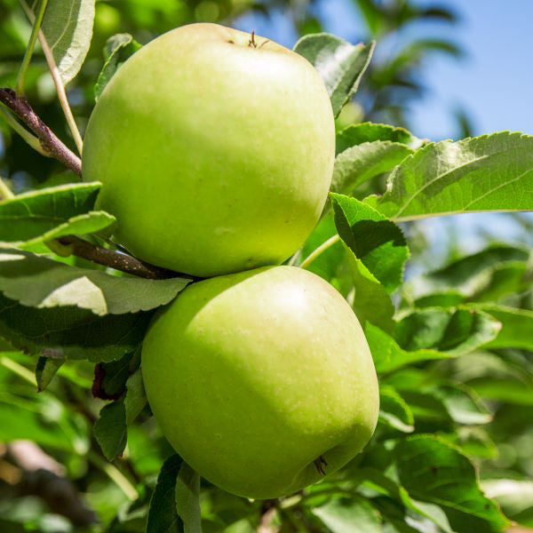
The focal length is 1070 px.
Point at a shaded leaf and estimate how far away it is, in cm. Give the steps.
Location: (446, 483)
Edge pixels: (401, 441), (499, 530)
Size in the image = √((499 - 401)² + (530 - 441)²) = 132 px
Actual size ≈ 4.9 cm
Distance from the camera = focal length × actual size / size in the image = 1070 × 4.9 / 132 = 39.7 cm
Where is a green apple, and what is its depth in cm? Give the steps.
Location: (212, 150)
Edge pixels: (161, 266), (262, 38)
Size in the image = √((262 - 161)² + (266 - 38)²) = 249 px
Actual size ≈ 7.0 cm
Distance from the camera = focal length × actual size / size in the image = 1070 × 7.0 / 249 = 30.1 cm
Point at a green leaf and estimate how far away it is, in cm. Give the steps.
Location: (478, 276)
Edge pixels: (409, 290), (527, 265)
Size in the image = √((527 - 409)² + (290 - 265)²) = 121 px
Actual size ≈ 5.3 cm
Distance from the camera = focal length × actual size / size in the image = 1070 × 5.3 / 121 = 46.9 cm
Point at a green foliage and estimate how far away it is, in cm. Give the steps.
Location: (337, 64)
Edge pixels: (314, 35), (356, 90)
Size in the image = √((356 - 314)² + (90 - 35)²) = 69 px
Actual size ≈ 2.5 cm
Distance from the camera = focal length × actual size / size in the image = 1070 × 2.5 / 69 = 38.8 cm
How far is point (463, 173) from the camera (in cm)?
33.3
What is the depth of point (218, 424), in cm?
29.9
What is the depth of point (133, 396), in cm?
32.6
